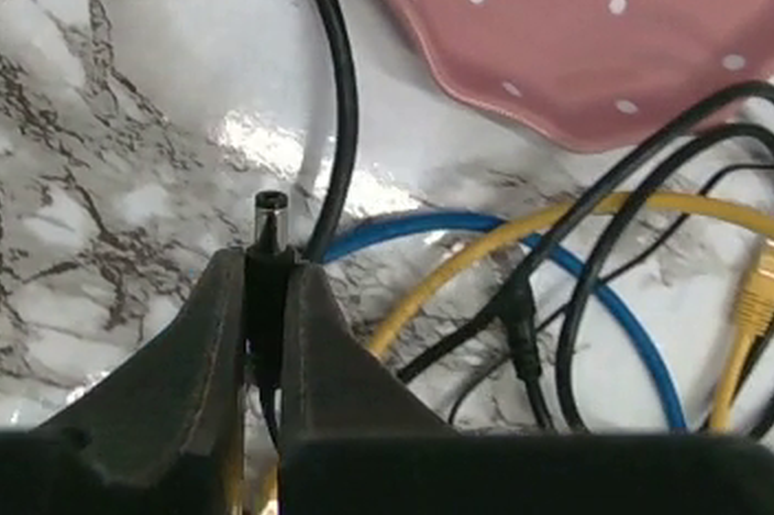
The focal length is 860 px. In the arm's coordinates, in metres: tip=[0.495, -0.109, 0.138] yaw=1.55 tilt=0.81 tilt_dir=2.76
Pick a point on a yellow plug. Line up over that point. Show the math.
Yellow plug: pixel (764, 285)
Where the gripper would land: (164, 191)
Gap right in the image ≈ 0.219 m
Gap up in the image ≈ -0.044 m
Image right, in the arm's axes = (cos(yaw), sin(yaw)) = (cos(1.55), sin(1.55)) = (0.021, 1.000)
Image up, in the arm's axes = (-sin(yaw), cos(yaw)) = (-1.000, 0.021)
Move = gap right · image right + gap up · image up = 0.219 · (0.021, 1.000) + (-0.044) · (-1.000, 0.021) = (0.049, 0.218) m
New position = tip + move = (0.495, -0.109) + (0.049, 0.218) = (0.544, 0.109) m
Distance to move = √(0.049² + 0.218²) = 0.223 m
Lined up before the move (within 0.02 m)? 0.223 ≥ 0.02, so no
